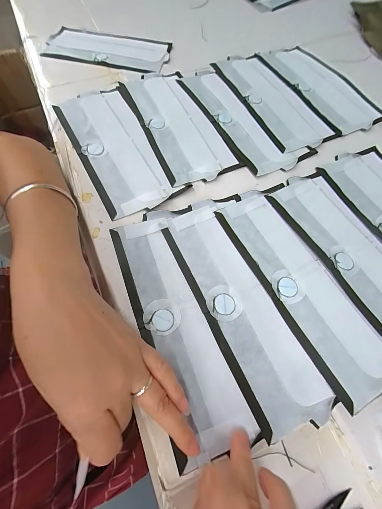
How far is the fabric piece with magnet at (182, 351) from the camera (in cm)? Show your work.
Edge pixels: (127, 225), (228, 447)
Actual span ≈ 24.1 cm
Span in the image = √((228 - 127)² + (447 - 225)²) = 244 px
Focal length ≈ 230 px
Distance = focal length × actual span / span in the image = 230 × 24.1 / 244 = 22.7 cm
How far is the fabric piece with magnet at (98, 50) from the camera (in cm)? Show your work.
Edge pixels: (46, 42), (168, 59)
Actual span ≈ 25.2 cm
Span in the image = √((168 - 46)² + (59 - 42)²) = 123 px
Distance = focal length × actual span / span in the image = 230 × 25.2 / 123 = 47.1 cm
